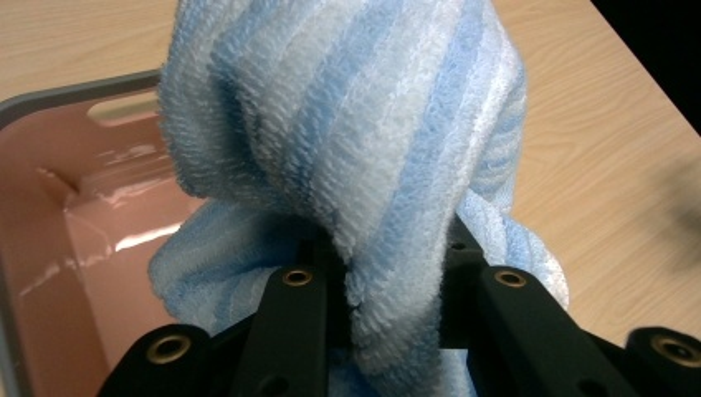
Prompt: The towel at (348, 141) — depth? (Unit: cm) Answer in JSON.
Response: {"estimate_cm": 7}

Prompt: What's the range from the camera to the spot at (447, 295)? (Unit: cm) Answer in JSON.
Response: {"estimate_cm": 8}

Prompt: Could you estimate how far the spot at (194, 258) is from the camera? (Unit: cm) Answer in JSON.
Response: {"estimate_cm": 10}

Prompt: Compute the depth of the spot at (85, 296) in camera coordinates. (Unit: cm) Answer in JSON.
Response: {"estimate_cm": 25}

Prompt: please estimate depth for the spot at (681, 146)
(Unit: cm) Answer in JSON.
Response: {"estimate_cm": 48}

